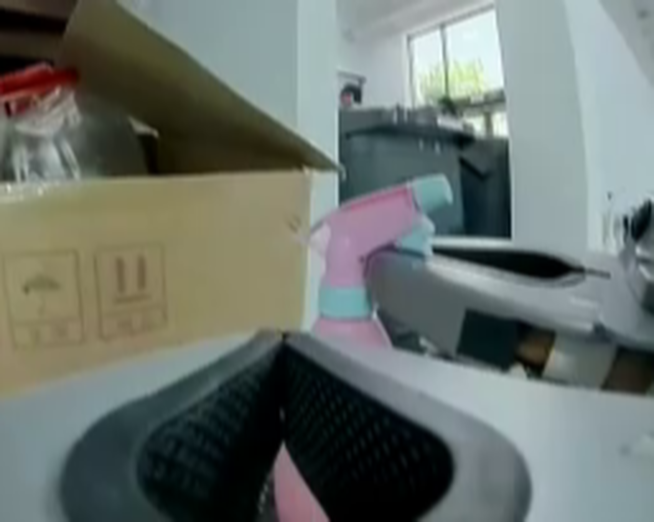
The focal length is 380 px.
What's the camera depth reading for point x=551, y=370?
127 millimetres.
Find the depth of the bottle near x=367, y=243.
195 millimetres.
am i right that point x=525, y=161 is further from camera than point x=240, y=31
Yes.
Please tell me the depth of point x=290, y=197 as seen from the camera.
320 millimetres.
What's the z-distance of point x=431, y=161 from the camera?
1014 millimetres.
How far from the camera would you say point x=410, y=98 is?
6735 millimetres.
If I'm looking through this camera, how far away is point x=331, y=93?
650 millimetres.
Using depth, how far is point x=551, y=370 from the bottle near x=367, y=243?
100 millimetres.
